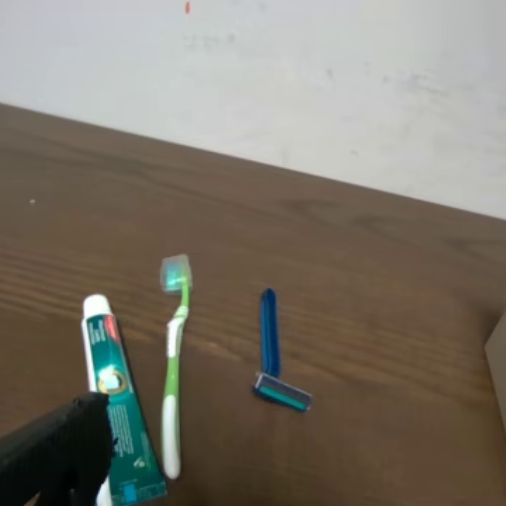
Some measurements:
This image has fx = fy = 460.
When the green toothbrush located at (177, 269) and the blue razor located at (270, 388) are compared by distance to the fingertips, the closer is the blue razor.
Seen from the wrist camera, the teal Colgate toothpaste tube located at (137, 484) is offset from the fingertips by 9.3 cm left.
The vertical component of the teal Colgate toothpaste tube located at (137, 484)'s offset from the gripper axis, in the wrist image, is 13.5 cm down.
The approach-axis offset between the TCP and the teal Colgate toothpaste tube located at (137, 484) is 8.4 cm.
